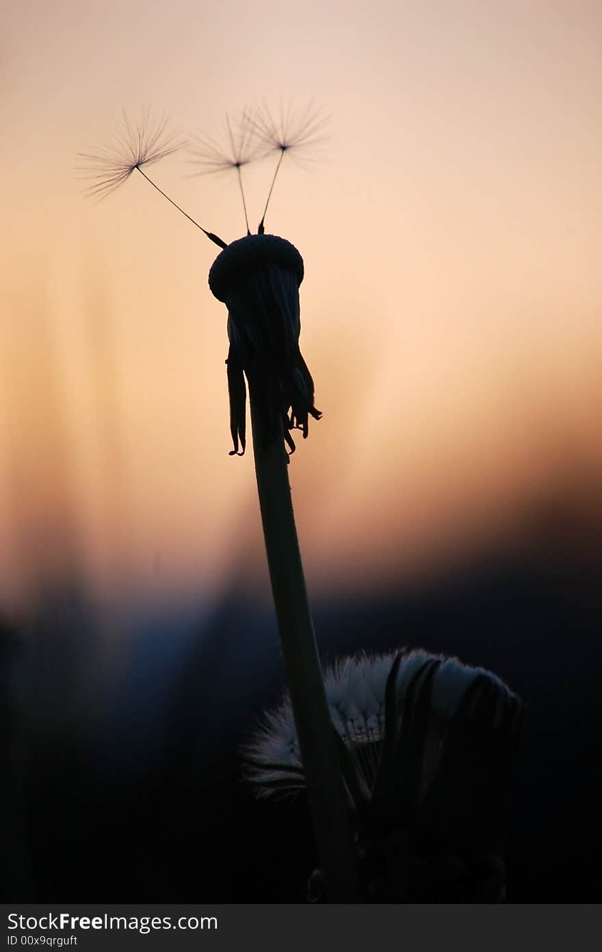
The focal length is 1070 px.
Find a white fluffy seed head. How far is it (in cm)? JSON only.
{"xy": [356, 713], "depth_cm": 11.4}
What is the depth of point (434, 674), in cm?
10.8
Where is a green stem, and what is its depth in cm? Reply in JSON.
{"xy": [303, 668], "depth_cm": 10.5}
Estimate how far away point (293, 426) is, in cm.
10.5
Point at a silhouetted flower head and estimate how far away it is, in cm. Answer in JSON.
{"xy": [409, 748], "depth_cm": 10.4}
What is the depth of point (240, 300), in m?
0.10
